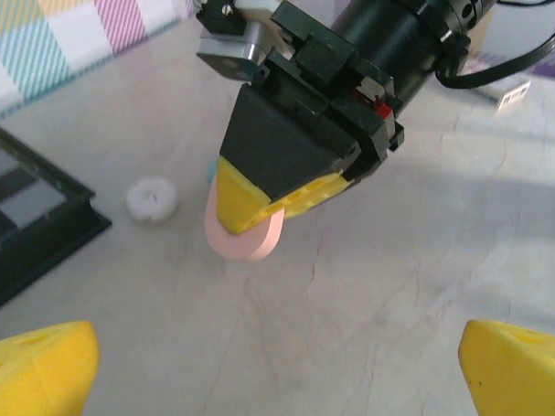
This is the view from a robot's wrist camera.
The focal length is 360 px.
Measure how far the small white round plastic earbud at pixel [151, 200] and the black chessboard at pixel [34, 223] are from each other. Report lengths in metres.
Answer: Just about 0.093 m.
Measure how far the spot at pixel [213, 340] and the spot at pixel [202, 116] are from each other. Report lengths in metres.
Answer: Just about 0.299 m.
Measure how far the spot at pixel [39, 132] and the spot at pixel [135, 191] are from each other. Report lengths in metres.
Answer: Just about 0.218 m.
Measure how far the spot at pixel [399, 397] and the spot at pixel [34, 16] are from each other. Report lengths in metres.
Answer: Just about 0.639 m.
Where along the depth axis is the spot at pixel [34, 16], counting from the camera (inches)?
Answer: Roughly 19.7 in.
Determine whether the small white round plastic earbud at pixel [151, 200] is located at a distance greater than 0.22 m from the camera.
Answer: Yep
